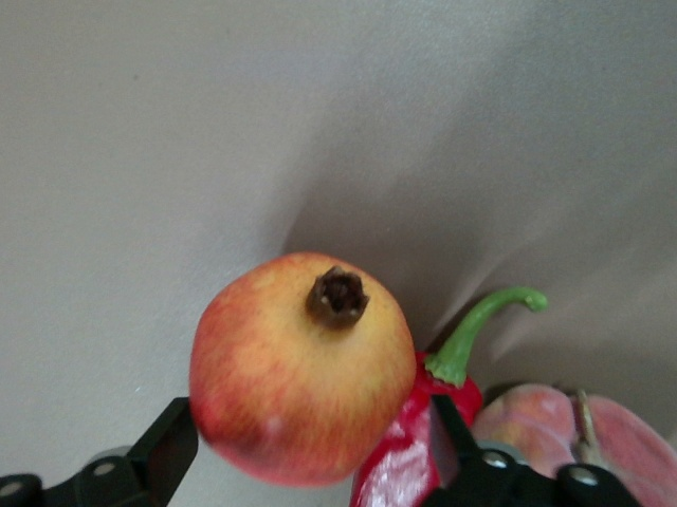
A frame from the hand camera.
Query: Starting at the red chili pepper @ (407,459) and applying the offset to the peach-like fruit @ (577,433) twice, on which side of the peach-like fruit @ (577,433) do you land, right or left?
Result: Right.
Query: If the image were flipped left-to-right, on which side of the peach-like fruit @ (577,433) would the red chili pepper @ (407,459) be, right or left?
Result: Right.
